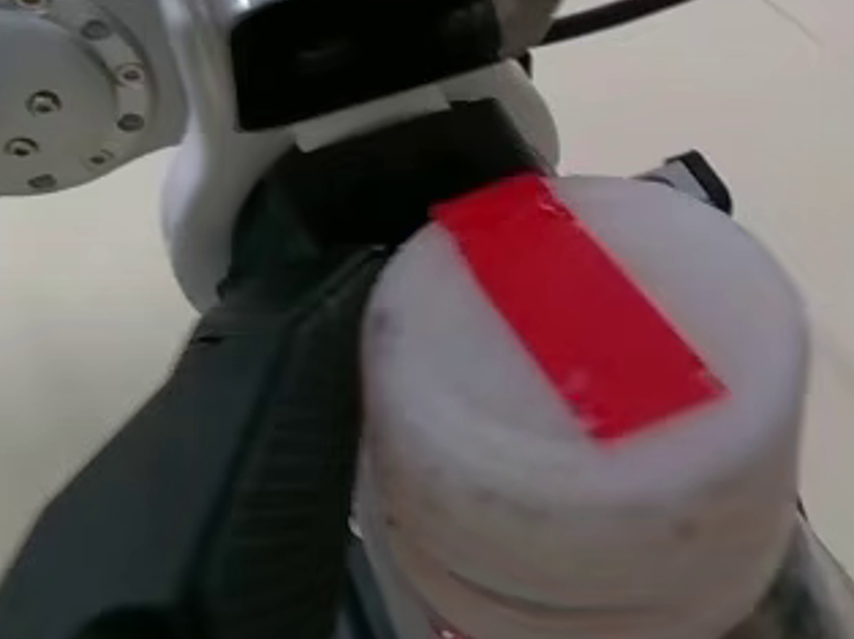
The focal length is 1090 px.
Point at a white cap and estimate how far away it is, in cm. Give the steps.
Location: (583, 556)
Opposite edges: (365, 428), (798, 428)
Apparent size = 798 - 365 = 433 px
Real size ≈ 3.5 cm
Depth = focal length · real size / apparent size = 1090 · 3.5 / 433 = 8.8 cm
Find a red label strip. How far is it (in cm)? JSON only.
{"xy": [613, 354], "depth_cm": 8.6}
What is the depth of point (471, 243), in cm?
9.8
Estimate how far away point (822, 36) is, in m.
0.428
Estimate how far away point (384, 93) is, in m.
0.134
